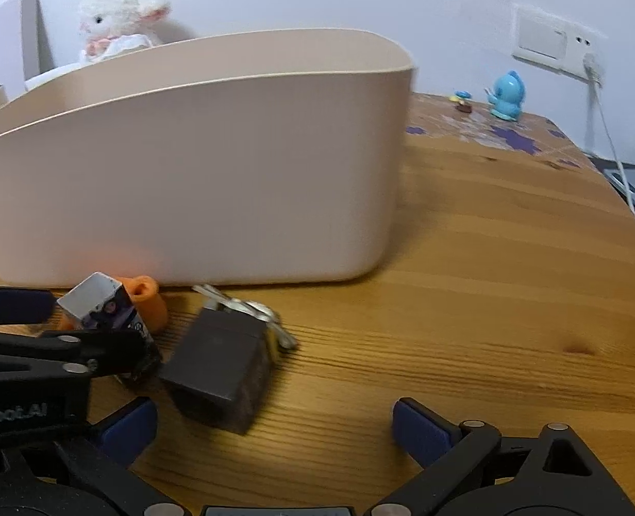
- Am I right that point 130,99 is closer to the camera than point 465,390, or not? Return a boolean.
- True
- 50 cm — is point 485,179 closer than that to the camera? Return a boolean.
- True
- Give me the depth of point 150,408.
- It's 11.9 cm away.
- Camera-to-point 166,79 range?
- Roughly 30.8 cm.
